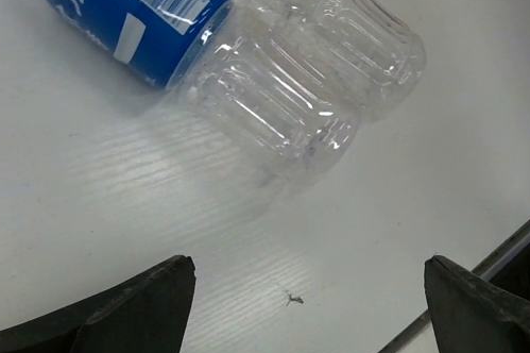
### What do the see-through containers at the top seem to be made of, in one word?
Plastic

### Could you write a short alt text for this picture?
Clear bottles, one with a blue label, rest on a pale surface in front of two dark gripper fingers.

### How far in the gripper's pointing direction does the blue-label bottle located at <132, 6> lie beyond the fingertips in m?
0.108 m

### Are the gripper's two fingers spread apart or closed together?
Spread apart

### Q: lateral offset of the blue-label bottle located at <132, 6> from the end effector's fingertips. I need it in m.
0.080 m left

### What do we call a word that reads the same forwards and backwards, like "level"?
A word that reads the same in both directions is called a palindrome.

